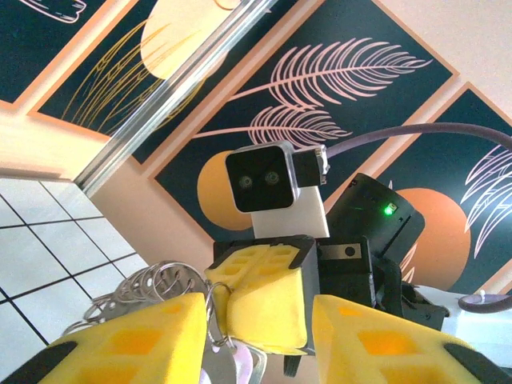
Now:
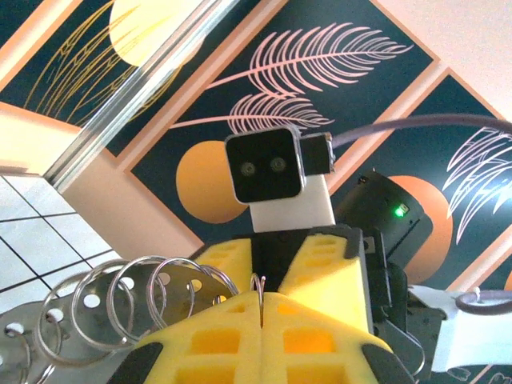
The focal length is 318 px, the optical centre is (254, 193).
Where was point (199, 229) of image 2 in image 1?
[217, 235]
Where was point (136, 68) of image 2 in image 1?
[163, 81]
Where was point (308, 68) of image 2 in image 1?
[327, 81]
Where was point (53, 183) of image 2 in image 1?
[83, 188]
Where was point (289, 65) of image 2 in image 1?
[308, 78]
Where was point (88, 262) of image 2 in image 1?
[114, 263]
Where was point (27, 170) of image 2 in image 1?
[60, 176]
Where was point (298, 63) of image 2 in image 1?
[318, 77]
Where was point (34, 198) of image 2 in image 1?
[66, 202]
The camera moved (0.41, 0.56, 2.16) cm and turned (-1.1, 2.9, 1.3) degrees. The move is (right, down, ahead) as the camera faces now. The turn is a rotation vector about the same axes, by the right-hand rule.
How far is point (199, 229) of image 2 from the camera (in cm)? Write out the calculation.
Match in image 1: (217, 235)
Lens distortion: small
Without the rotation = (217, 235) rotated by (1.1, -2.9, -1.3) degrees = (202, 230)
Shift in x = 202 − 199 = 3 px, too small to triangulate
Estimated depth ≈ 68.3 cm
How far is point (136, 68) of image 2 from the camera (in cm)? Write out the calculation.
Match in image 1: (163, 81)
Lens distortion: small
Without the rotation = (163, 81) rotated by (1.1, -2.9, -1.3) degrees = (142, 75)
Shift in y = 75 − 68 = 7 px, too small to triangulate
Estimated depth ≈ 63.9 cm
